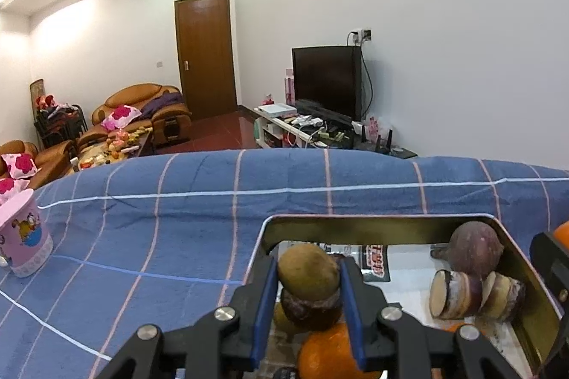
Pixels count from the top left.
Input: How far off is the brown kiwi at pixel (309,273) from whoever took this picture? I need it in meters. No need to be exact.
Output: 0.11
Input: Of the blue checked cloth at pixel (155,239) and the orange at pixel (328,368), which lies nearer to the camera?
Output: orange
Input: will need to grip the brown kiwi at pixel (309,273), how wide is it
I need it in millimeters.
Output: 28
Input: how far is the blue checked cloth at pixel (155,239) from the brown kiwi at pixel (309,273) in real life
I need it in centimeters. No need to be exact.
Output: 21
